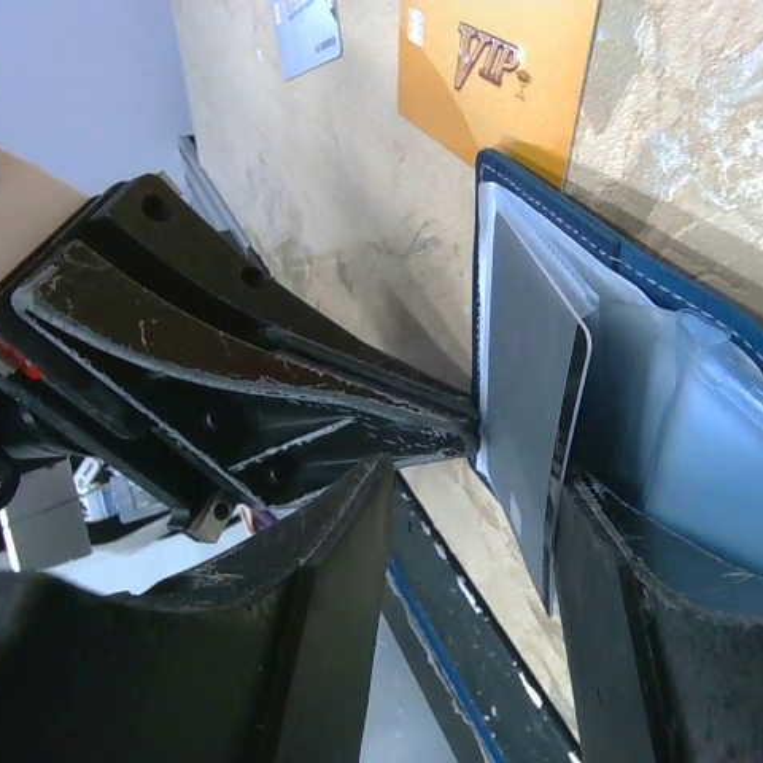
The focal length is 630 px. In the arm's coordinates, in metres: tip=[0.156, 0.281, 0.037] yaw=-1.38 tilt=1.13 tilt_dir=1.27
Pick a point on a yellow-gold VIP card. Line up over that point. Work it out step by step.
Yellow-gold VIP card: at (493, 70)
Where the gripper would land: (515, 452)
Error right in the picture ≈ -0.028 m
Error up in the picture ≈ 0.086 m
Picture right, in the arm's axes = (cos(yaw), sin(yaw)) = (cos(-1.38), sin(-1.38)) = (0.190, -0.982)
Picture up, in the arm's axes = (-sin(yaw), cos(yaw)) = (0.982, 0.190)
Move = error right · picture right + error up · picture up = -0.028 · (0.190, -0.982) + 0.086 · (0.982, 0.190) = (0.079, 0.044) m
Goal = tip + move = (0.156, 0.281) + (0.079, 0.044) = (0.235, 0.325) m
Length of the move = √(0.079² + 0.044²) = 0.090 m
Lined up before moving (within 0.02 m)? 0.090 ≥ 0.02, so no
